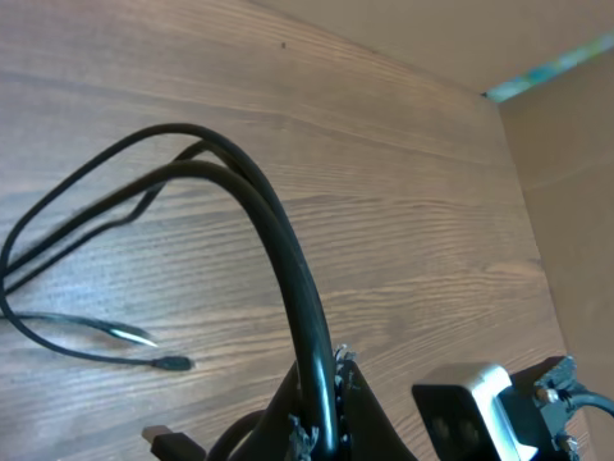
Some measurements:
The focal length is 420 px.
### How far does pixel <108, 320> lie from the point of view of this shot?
13.3 inches

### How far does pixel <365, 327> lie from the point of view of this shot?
19.9 inches

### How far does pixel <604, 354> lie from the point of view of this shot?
31.1 inches

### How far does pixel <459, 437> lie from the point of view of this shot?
7.1 inches

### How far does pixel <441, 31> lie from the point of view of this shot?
26.2 inches

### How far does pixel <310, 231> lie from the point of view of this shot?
19.3 inches

